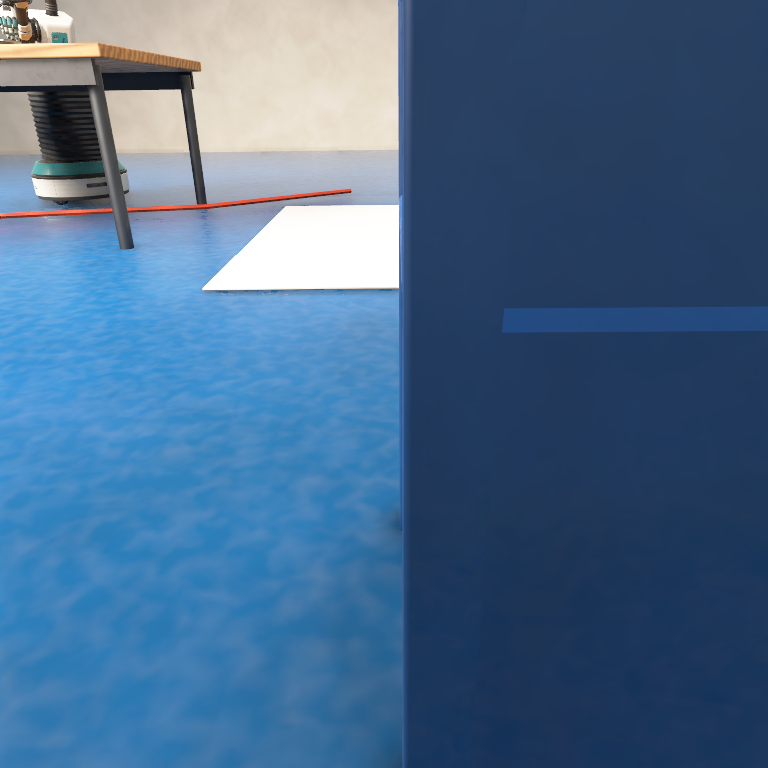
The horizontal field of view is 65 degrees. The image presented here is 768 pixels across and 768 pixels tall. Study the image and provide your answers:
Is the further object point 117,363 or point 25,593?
point 117,363

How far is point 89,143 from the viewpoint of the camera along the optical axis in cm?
371.0

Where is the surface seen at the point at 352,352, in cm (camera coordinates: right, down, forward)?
(-7.9, -7.9, 151.7)

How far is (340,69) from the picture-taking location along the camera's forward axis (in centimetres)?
714.1

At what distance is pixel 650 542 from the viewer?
1.302ft

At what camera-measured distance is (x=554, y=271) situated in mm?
320

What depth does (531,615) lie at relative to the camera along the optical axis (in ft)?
1.398

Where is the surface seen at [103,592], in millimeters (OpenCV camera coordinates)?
(-366, 272, 785)

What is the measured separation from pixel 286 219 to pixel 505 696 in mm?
2958

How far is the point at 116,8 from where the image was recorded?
22.676 feet

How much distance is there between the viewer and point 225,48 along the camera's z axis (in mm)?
7067

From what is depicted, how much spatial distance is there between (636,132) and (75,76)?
261.4 cm

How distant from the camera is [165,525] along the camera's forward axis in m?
0.907

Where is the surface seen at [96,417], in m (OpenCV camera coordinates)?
(-0.583, 0.068, 1.222)

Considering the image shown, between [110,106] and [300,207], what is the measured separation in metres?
5.358

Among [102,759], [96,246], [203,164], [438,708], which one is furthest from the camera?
[203,164]

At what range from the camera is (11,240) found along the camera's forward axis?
9.251 feet

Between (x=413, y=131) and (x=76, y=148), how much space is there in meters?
4.093

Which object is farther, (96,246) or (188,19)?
(188,19)

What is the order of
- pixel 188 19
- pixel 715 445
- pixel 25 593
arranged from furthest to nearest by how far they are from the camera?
1. pixel 188 19
2. pixel 25 593
3. pixel 715 445

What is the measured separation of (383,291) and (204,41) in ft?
21.648

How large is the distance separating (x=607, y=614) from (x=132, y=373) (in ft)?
4.128

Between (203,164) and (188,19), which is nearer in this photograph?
(203,164)
